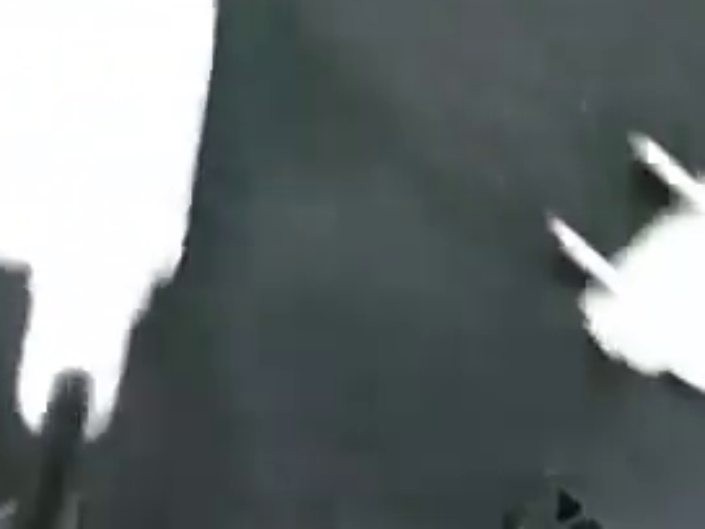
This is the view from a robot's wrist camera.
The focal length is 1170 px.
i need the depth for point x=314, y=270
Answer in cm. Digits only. 14.7
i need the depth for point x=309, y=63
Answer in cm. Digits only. 13.6
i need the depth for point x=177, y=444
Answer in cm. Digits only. 15.7
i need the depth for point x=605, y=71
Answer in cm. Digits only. 14.0
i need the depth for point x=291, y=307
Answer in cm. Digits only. 14.9
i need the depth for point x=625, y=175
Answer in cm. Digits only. 14.5
